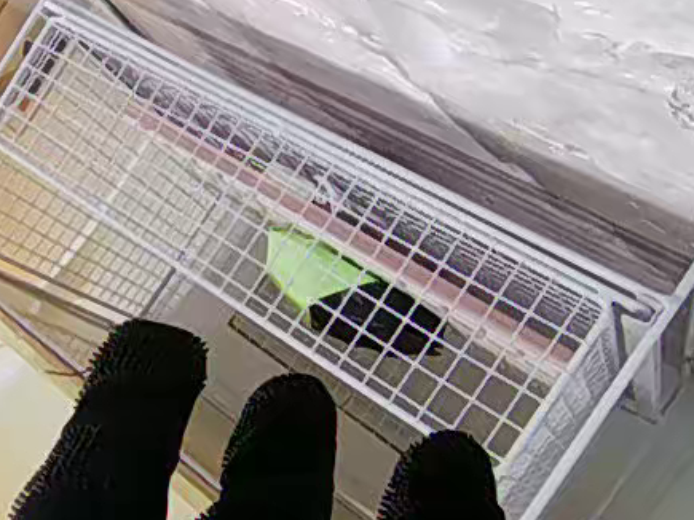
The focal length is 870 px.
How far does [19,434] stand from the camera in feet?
2.195

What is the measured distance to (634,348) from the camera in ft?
1.113

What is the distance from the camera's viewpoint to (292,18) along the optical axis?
1.124 ft

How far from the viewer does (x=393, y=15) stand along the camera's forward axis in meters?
0.286

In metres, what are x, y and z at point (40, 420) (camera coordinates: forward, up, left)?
(0.671, -0.130, 0.249)

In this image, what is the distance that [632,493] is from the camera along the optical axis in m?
0.564

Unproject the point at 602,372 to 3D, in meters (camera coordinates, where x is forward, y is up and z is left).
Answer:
(0.343, -0.043, -0.092)

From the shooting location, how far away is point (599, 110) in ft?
0.881

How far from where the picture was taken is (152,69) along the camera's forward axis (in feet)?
1.416

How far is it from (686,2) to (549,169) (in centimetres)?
14.3

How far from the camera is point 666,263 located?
0.354 meters

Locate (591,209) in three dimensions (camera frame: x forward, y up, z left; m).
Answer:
(0.349, 0.018, -0.088)

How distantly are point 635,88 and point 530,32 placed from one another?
0.099ft

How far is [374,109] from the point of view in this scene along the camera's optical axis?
387 millimetres

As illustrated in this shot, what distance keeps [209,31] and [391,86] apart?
0.119 metres
